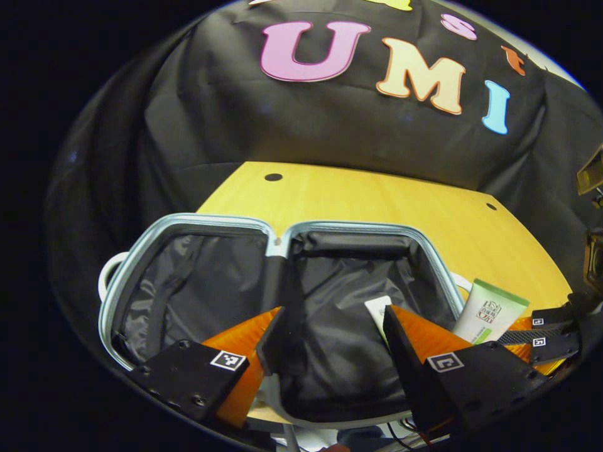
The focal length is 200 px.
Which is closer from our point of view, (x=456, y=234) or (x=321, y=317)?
(x=321, y=317)

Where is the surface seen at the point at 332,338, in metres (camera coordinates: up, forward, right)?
(-0.154, 0.205, 0.031)

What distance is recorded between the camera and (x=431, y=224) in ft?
1.380

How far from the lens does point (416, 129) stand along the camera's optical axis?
0.510 m

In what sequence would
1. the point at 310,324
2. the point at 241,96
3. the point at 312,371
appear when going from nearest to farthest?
the point at 312,371 < the point at 310,324 < the point at 241,96

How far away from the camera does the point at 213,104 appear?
0.505 metres

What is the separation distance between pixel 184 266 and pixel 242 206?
22.9 centimetres

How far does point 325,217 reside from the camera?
42.9 cm

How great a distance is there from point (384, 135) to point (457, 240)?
429 millimetres

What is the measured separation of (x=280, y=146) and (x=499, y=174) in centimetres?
94.0

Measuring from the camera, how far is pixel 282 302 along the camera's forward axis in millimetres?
198

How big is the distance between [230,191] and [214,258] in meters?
0.291

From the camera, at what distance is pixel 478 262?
0.308 m

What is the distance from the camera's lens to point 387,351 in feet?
0.596

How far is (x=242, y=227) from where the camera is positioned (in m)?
0.302

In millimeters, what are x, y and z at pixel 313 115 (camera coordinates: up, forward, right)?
(382, 532, 19)

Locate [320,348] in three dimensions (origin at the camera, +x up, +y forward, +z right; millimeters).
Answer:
(-161, 194, 14)

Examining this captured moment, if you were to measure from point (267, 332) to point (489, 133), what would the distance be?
3.034ft

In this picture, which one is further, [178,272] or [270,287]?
[178,272]

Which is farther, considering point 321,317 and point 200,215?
point 200,215

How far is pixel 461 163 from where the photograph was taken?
21.90 inches

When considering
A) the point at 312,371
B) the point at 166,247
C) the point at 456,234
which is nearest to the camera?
the point at 312,371

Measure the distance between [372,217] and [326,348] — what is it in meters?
0.333
